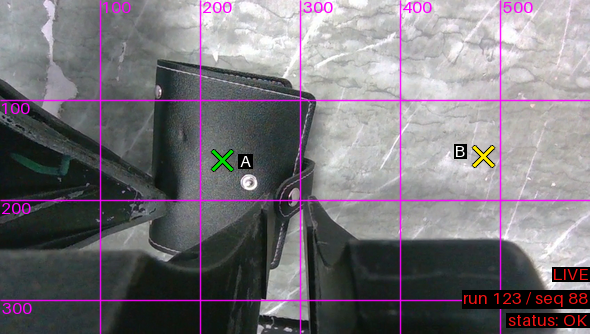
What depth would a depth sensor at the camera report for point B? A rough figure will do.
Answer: 19 cm.
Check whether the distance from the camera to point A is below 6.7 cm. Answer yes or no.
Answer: No.
